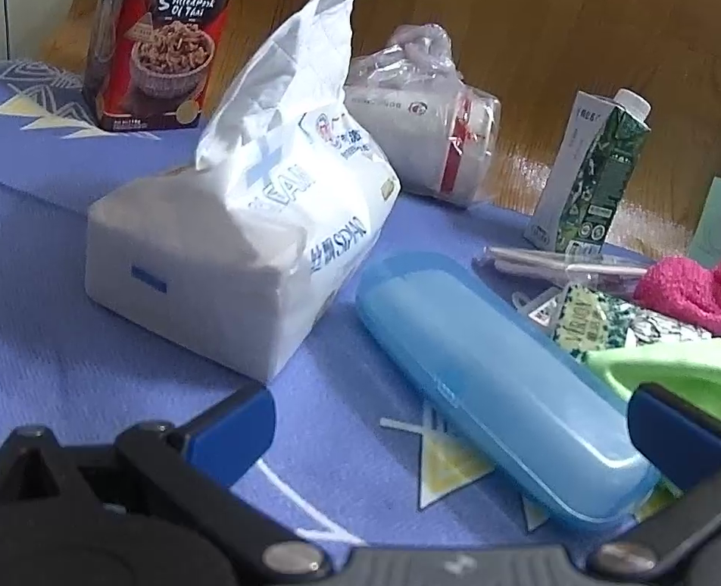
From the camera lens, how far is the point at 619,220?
1.556 feet

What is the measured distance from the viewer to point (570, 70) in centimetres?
44.3

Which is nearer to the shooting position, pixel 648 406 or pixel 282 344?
pixel 648 406

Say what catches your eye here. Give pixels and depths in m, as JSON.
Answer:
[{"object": "white tissue pack", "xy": [248, 222], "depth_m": 0.172}, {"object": "red snack box", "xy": [172, 2], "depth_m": 0.335}, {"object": "blue plastic case", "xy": [490, 382], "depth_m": 0.182}]

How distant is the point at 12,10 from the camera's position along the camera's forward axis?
1.569ft

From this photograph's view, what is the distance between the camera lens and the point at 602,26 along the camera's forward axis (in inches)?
16.48

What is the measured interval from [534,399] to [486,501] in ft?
0.122

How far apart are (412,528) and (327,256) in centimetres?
9.2

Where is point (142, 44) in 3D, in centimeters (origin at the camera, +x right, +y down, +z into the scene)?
(-15.8, -16.6, 34.3)

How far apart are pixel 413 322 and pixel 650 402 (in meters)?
0.104

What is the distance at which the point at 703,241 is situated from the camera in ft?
1.224

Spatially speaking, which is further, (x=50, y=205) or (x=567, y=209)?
(x=567, y=209)

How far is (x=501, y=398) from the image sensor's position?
0.178m

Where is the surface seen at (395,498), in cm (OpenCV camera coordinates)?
(0.9, 6.4, 16.7)

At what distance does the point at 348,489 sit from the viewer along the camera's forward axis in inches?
6.51

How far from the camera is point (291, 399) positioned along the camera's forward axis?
0.194m

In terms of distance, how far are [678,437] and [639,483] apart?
0.068 meters

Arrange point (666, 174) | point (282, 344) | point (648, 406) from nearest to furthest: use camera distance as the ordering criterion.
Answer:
point (648, 406) → point (282, 344) → point (666, 174)
